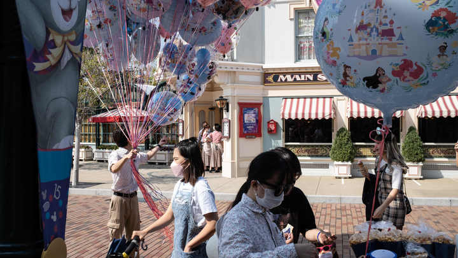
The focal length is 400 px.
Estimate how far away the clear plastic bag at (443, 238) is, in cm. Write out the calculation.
Edges: (432, 238), (454, 240)
Actual span ≈ 19.7 cm
Span in the image = √((454 − 432)² + (240 − 238)²) = 22 px
Distance from the camera = focal length × actual span / span in the image = 400 × 19.7 / 22 = 358.2 cm
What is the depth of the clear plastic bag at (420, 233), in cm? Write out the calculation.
Edges: (405, 231), (436, 231)
Actual span ≈ 28.0 cm
Span in the image = 436 − 405 = 31 px
Distance from the camera = focal length × actual span / span in the image = 400 × 28.0 / 31 = 361.3 cm
